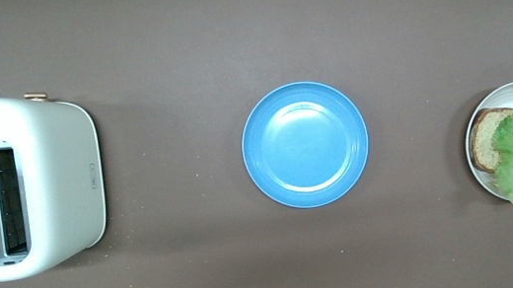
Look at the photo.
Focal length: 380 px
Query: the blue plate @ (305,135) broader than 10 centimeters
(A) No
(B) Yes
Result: B
